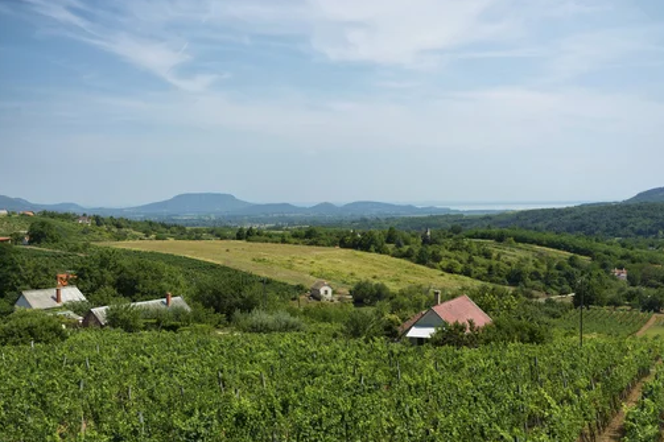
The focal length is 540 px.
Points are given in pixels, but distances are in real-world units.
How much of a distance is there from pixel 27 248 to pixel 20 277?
1808 centimetres

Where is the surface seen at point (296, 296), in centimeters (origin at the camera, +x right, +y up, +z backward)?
(-421, -896, -6398)

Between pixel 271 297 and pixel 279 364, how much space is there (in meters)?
27.8

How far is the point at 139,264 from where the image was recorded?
5553cm

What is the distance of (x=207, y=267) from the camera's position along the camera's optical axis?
238 feet

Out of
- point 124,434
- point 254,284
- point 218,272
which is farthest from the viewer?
point 218,272

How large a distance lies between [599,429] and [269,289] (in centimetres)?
4782

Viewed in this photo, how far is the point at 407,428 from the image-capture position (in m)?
13.3

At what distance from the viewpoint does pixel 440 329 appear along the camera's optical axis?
105ft

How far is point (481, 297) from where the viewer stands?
4565cm

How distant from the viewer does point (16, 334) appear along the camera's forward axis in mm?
31123

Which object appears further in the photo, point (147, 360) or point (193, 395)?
point (147, 360)

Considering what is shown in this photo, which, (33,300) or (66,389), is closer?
(66,389)

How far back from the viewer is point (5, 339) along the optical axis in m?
31.3

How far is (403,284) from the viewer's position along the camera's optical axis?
256ft

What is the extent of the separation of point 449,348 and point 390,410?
1248cm

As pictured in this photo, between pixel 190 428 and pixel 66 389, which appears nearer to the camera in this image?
pixel 190 428

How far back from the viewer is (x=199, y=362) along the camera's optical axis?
2168cm

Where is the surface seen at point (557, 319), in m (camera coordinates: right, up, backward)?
(28.82, -12.69, -68.64)

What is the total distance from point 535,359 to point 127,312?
2877cm

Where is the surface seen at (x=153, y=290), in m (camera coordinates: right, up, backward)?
(-17.67, -6.99, -53.77)

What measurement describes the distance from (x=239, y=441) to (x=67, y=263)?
63.8 metres

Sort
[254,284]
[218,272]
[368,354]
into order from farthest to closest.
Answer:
[218,272]
[254,284]
[368,354]
